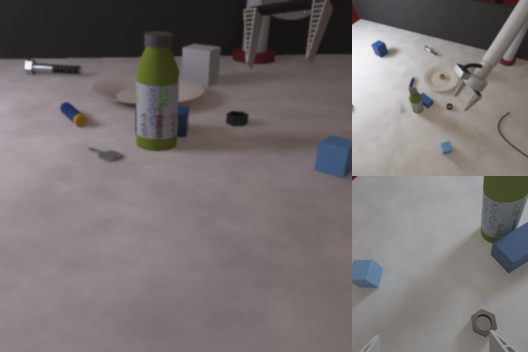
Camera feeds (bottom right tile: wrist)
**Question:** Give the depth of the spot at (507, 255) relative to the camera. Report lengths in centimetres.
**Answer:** 19.4 cm

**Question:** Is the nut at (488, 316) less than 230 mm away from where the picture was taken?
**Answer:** yep

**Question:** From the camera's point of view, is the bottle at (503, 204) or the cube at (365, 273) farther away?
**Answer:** the cube

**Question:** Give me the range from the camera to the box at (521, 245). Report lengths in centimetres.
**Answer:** 19.6 cm

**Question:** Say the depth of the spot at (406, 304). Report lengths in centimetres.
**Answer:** 22.0 cm

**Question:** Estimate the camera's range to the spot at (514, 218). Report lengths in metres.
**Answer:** 0.192 m

